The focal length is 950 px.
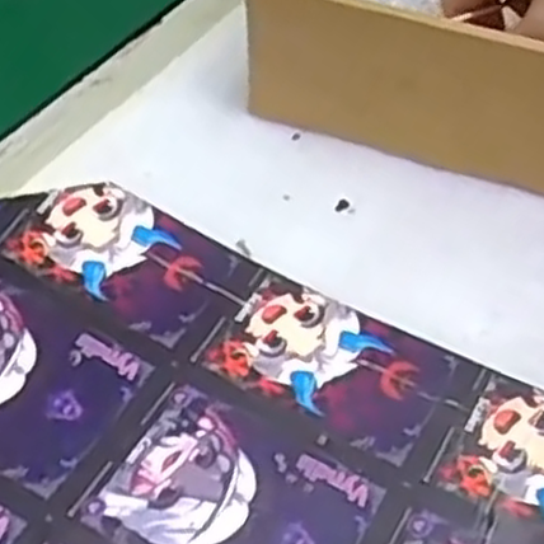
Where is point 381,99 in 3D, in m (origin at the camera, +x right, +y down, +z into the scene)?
(0.046, -0.071, 0.390)

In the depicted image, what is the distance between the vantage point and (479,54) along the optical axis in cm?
34.9

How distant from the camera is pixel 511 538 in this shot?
292mm

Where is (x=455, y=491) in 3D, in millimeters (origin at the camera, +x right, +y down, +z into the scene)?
(59, 70, 303)

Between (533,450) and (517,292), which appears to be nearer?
(533,450)

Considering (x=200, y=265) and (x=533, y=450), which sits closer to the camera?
(x=533, y=450)

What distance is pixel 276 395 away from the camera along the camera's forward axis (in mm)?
330

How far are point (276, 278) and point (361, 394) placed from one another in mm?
58

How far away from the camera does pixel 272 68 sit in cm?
40.0

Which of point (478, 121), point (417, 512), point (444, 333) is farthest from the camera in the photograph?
point (478, 121)

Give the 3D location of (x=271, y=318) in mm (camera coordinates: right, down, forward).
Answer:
(0, 17, 348)

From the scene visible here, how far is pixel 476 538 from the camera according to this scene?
29.3cm

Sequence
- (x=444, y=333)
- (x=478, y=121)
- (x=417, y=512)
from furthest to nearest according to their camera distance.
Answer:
1. (x=478, y=121)
2. (x=444, y=333)
3. (x=417, y=512)

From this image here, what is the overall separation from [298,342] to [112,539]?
0.299 feet

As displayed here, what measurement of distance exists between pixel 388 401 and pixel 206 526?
0.239ft

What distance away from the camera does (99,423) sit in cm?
32.6

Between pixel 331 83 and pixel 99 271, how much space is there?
12.3 cm

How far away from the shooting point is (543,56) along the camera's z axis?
33.8 centimetres

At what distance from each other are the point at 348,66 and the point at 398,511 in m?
0.179

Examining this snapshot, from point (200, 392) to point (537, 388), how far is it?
115 millimetres

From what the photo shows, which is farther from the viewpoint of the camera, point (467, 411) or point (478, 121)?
point (478, 121)

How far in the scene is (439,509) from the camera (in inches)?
11.82

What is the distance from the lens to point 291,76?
1.307ft
